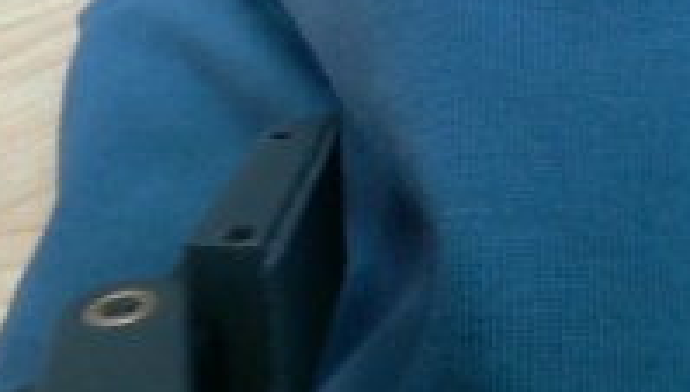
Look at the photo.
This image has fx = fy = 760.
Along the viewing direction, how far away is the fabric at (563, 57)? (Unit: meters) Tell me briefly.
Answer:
The fabric at (563, 57) sits about 0.066 meters away.
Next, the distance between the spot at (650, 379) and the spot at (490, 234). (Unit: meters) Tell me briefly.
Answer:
That's roughly 0.018 meters.
